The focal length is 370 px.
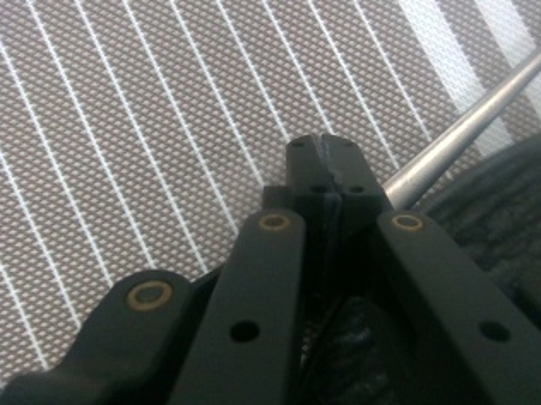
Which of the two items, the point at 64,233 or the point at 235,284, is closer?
the point at 235,284

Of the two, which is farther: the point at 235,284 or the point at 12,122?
the point at 12,122

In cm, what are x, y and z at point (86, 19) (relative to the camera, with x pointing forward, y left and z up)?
(11.6, 5.6, 5.6)

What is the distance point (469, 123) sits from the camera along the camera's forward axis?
0.362ft

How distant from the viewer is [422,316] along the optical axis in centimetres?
5.9

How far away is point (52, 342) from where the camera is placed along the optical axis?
10.8 centimetres

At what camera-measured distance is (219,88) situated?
11.3 centimetres

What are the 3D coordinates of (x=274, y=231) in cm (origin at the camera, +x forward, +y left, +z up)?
(7.5, -0.1, -0.6)

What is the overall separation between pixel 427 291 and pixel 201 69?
0.298 feet

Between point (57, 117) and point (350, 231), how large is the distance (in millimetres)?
92

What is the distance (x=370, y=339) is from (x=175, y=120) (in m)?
0.08

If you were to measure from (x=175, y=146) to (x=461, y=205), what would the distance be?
80 mm

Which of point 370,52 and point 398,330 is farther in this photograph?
point 370,52

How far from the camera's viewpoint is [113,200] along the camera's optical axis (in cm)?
11.1

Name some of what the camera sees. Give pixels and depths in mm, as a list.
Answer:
- fork handle (461, 127): 110 mm

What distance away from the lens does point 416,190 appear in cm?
10.7

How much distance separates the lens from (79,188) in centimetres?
11.2

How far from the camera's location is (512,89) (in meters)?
0.11
